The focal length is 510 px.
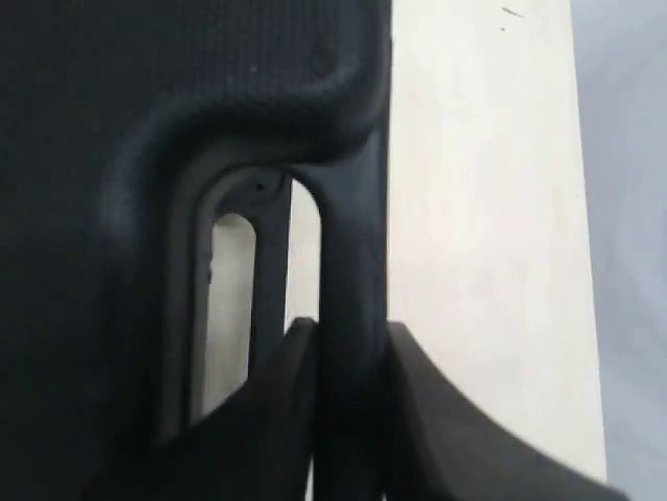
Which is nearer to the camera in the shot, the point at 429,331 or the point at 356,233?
the point at 356,233

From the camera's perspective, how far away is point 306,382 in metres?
0.09

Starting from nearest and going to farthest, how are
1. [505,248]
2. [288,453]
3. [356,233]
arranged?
[288,453]
[356,233]
[505,248]

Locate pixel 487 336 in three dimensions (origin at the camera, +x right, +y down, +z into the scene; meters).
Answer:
(0.106, 0.073, 0.355)

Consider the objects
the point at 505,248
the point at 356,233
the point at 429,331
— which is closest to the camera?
the point at 356,233

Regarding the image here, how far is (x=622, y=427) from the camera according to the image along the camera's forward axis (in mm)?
841

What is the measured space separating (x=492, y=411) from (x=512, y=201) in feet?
0.48

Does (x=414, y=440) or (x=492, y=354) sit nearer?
(x=414, y=440)

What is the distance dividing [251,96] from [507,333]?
1.085ft

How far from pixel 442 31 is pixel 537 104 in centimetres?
10.1

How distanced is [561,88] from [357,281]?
37.2cm

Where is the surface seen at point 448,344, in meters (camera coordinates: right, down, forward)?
(0.075, 0.075, 0.334)

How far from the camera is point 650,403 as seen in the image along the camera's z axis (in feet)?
2.63

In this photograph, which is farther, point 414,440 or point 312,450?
point 312,450

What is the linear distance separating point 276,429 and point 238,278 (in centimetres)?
17.7

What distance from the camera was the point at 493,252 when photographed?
14.15 inches

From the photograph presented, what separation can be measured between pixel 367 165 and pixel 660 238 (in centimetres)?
81.5

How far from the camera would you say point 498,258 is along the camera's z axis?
36.3cm

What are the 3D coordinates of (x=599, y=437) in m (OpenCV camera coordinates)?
(0.218, 0.169, 0.423)

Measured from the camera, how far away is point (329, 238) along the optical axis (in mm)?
97

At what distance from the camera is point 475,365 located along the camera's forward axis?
0.35m

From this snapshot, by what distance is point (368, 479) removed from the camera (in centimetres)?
9.8

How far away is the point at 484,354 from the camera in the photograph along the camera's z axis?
352 mm
